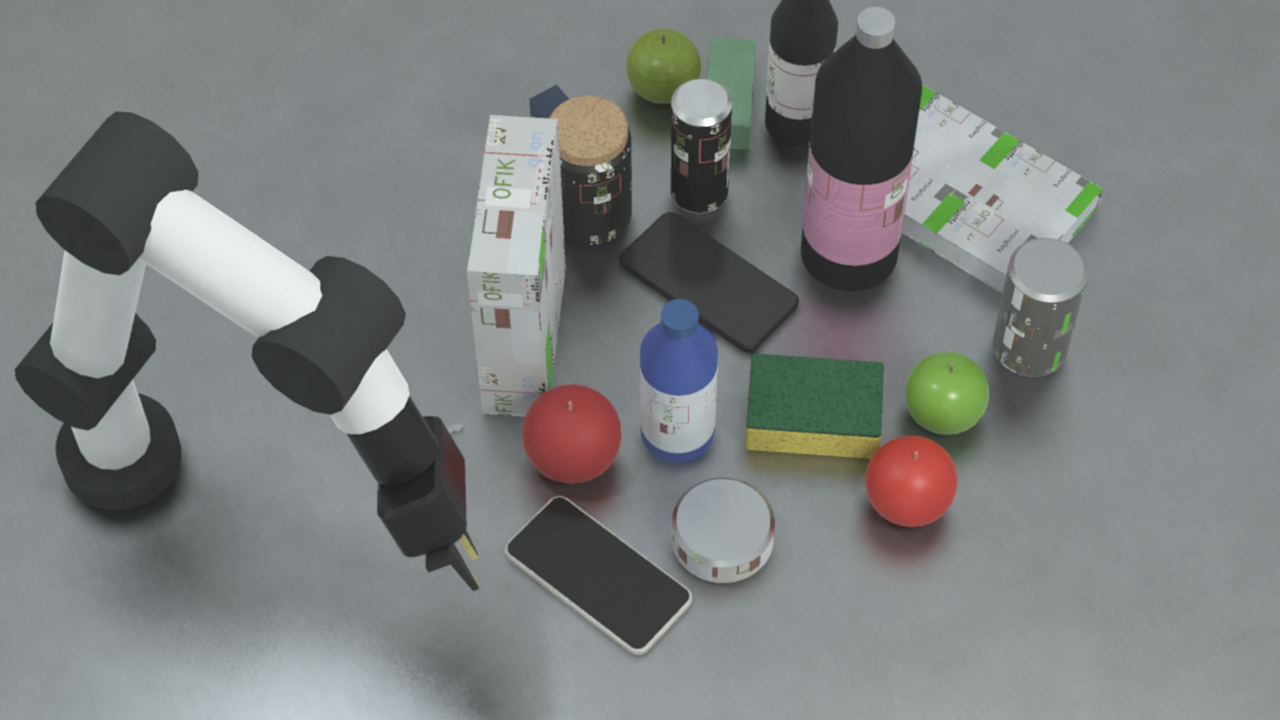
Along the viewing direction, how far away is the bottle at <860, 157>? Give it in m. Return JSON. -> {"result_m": 1.97}
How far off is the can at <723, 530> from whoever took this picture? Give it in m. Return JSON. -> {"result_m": 1.96}
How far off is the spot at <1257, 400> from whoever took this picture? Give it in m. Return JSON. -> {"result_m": 2.07}
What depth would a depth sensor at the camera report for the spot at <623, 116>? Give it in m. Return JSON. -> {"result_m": 2.08}
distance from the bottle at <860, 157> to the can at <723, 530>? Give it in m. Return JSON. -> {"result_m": 0.33}
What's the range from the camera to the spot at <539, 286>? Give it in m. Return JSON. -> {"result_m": 1.90}
